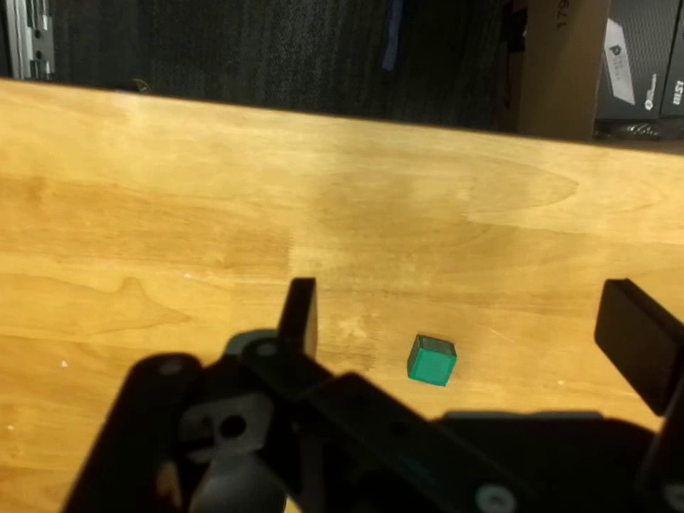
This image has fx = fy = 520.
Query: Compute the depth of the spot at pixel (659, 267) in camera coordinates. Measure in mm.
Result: 433 millimetres
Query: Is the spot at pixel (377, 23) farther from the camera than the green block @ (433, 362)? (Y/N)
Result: Y
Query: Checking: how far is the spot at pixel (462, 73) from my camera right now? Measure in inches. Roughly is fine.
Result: 44 inches
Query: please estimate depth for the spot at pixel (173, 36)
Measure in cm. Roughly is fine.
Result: 113 centimetres
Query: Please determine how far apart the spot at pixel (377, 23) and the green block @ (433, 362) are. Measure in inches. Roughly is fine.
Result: 34 inches
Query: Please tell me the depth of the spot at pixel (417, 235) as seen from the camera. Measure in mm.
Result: 439 millimetres
